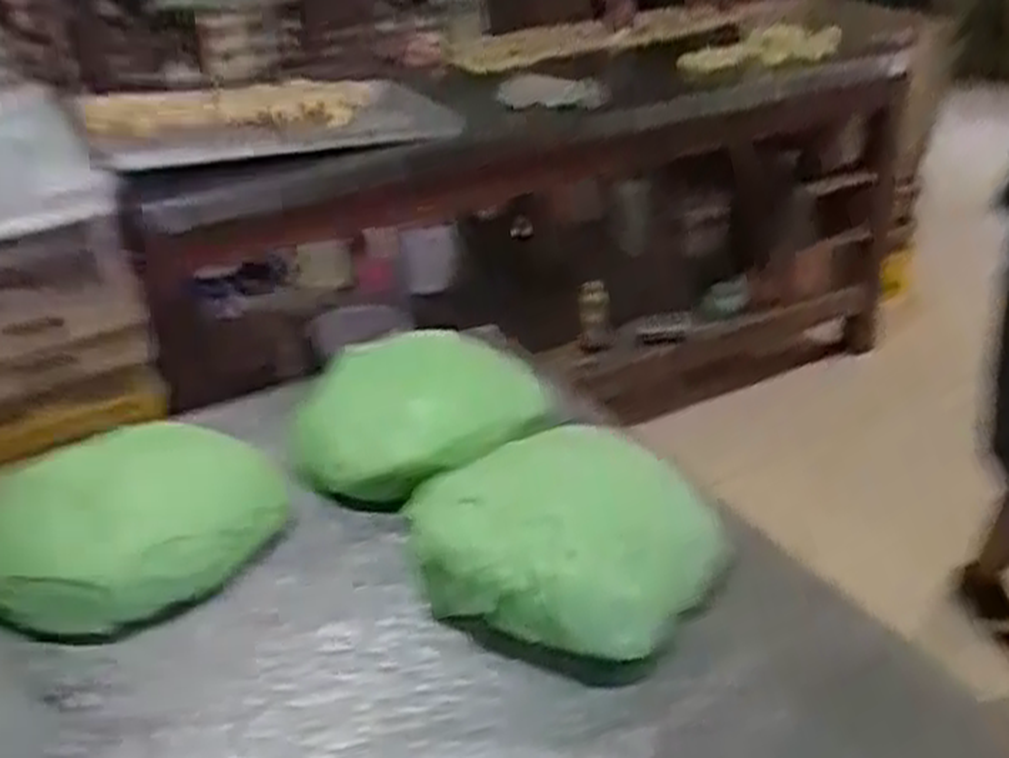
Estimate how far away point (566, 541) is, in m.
0.839
